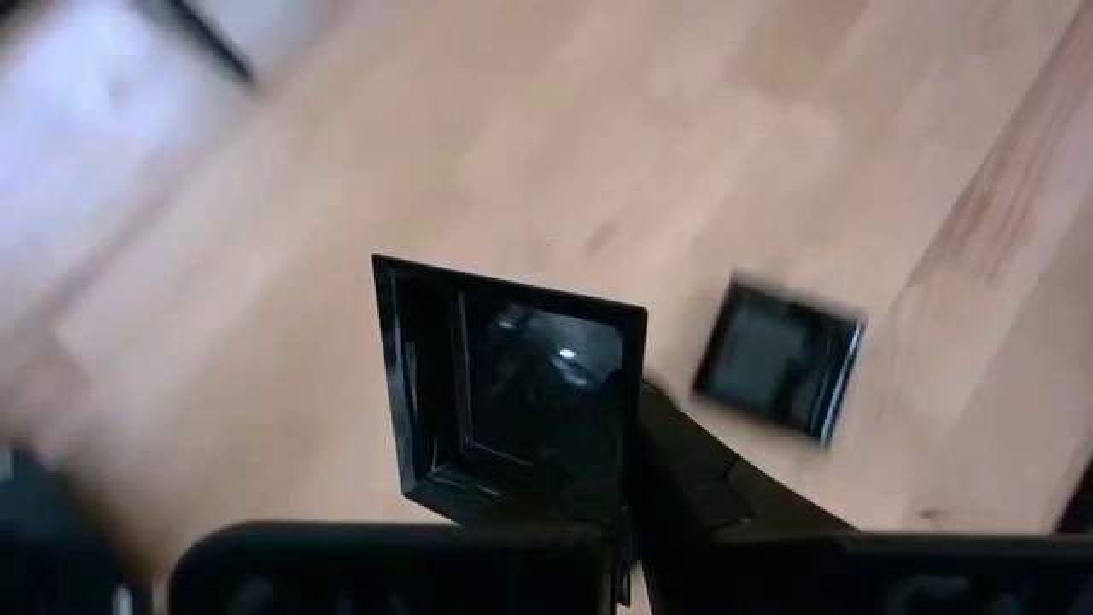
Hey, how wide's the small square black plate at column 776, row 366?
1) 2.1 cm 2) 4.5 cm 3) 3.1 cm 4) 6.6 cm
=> 4
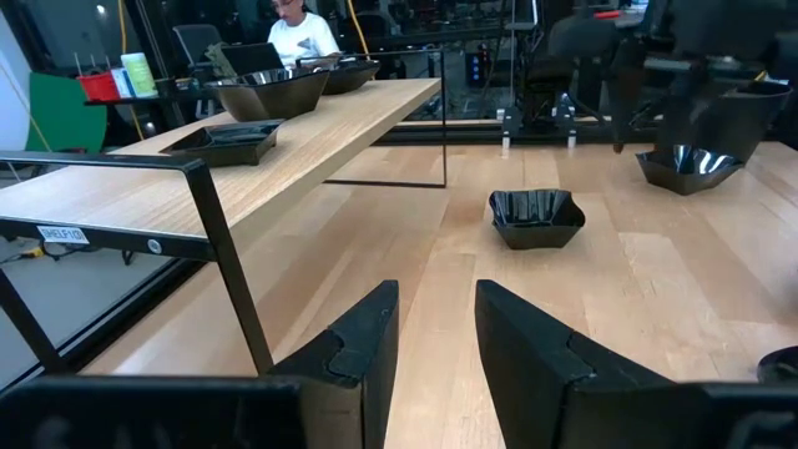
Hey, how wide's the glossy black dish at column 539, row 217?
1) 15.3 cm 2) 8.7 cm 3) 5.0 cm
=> 2
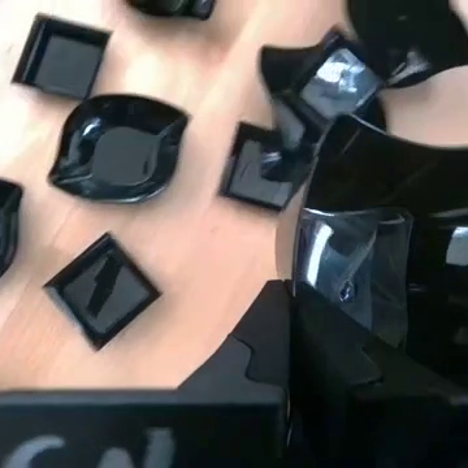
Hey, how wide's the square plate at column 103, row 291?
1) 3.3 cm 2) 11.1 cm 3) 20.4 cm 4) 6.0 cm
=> 4
